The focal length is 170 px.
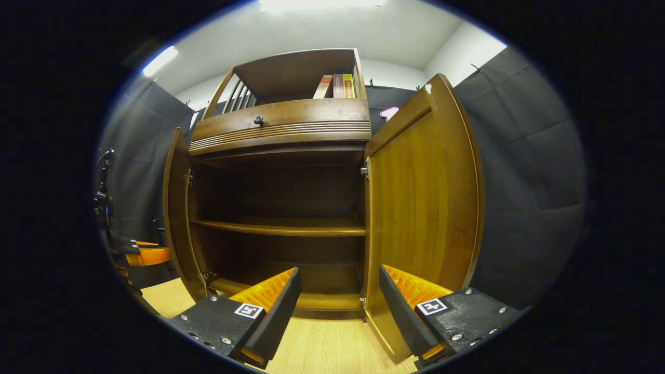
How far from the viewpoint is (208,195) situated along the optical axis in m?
0.48

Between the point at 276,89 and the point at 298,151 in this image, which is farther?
the point at 276,89

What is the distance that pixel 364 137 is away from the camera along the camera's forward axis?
0.37m

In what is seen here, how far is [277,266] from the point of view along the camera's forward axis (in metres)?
0.70

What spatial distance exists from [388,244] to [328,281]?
1.493 ft

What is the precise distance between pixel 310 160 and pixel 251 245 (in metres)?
0.62

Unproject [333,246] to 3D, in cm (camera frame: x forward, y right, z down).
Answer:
(76.2, -0.3, 30.8)

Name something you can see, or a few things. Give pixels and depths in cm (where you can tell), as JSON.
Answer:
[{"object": "shoe cabinet", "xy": [283, 130], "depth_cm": 38.0}, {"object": "small dark knob", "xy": [258, 120], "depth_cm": 36.8}, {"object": "pale wood floor", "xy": [322, 348]}]

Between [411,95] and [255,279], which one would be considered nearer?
[255,279]

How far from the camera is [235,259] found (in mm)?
608

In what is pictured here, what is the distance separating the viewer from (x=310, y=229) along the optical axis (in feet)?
1.29

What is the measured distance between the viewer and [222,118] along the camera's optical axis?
0.39 meters

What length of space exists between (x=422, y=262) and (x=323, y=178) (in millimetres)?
654

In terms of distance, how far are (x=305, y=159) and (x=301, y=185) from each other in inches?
10.64

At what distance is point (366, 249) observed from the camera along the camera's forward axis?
1.228 feet

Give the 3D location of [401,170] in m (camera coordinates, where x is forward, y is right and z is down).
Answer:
(0.215, 0.093, -0.031)

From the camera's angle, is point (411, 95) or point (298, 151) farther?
point (411, 95)

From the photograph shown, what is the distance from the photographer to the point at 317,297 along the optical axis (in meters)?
0.45
